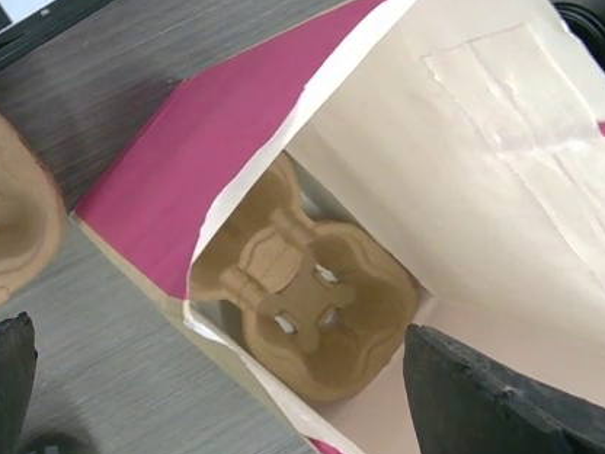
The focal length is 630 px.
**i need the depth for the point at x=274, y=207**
384 mm from the camera.

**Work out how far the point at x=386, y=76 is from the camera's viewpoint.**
Roughly 238 mm from the viewpoint.

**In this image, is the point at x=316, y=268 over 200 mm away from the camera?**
yep

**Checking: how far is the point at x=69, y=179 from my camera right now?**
Estimated at 370 mm.

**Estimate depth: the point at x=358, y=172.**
Around 339 mm.

